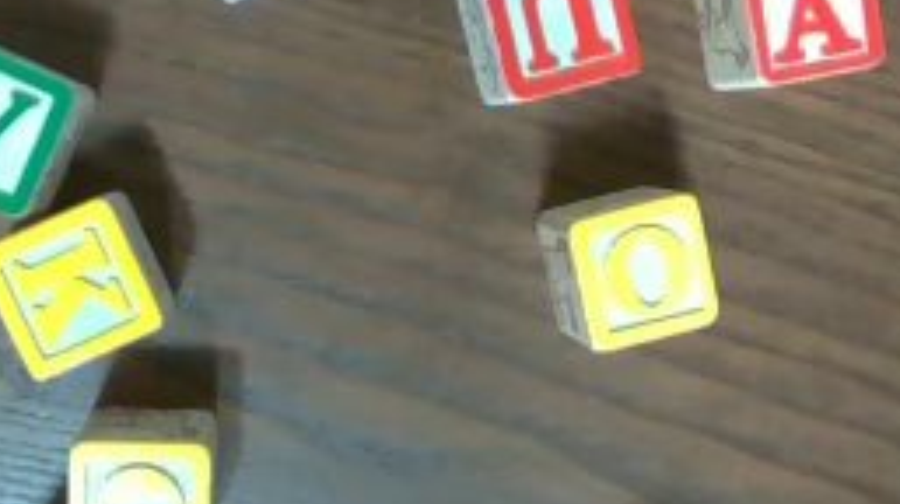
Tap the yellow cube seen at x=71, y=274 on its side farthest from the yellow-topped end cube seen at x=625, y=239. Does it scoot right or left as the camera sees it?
right
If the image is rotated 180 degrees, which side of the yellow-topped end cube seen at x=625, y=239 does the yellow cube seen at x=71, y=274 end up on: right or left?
right
